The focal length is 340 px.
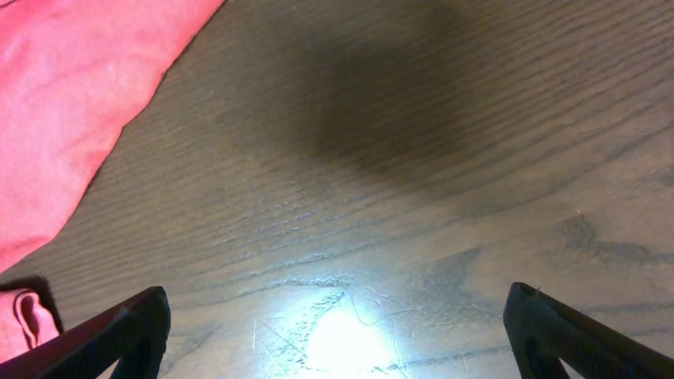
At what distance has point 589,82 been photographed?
177mm

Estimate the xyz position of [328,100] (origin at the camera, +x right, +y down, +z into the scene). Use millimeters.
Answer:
(-3, -50, 194)

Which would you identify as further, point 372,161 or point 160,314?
point 372,161

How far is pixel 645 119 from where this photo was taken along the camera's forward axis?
0.173 m

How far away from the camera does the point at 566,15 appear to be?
0.584 feet

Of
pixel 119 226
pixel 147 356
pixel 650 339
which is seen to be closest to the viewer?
pixel 147 356

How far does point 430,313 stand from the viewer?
0.187 metres

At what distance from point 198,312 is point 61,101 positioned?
0.159 metres

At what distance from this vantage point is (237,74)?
20.1 centimetres

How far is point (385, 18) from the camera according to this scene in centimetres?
19.0

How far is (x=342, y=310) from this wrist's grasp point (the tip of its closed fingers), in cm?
10.5

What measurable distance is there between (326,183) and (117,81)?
0.145 m

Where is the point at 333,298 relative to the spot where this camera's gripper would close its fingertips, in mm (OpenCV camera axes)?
(0, 28, 99)

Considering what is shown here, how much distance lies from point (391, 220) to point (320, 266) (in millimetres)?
48

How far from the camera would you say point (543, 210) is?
0.180 m

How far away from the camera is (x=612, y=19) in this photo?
0.175 metres

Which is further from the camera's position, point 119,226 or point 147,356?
point 119,226

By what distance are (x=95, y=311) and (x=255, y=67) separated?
0.181 metres

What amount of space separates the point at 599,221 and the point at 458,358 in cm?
10.4

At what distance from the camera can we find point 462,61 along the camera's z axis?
7.29 inches

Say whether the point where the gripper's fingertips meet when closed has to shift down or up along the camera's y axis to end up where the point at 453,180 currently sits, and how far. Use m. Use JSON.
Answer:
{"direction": "up", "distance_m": 0.039}

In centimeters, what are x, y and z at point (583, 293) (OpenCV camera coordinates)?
(13.1, 5.5, 17.7)

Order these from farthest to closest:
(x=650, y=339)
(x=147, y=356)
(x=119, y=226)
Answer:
(x=119, y=226) → (x=650, y=339) → (x=147, y=356)

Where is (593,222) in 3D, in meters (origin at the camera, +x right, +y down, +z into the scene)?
(0.135, 0.018, 0.177)

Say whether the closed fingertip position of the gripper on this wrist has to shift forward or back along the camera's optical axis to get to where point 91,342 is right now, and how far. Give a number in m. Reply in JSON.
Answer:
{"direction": "back", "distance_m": 0.028}

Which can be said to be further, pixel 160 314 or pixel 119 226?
pixel 119 226

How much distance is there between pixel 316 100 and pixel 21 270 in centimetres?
22.0
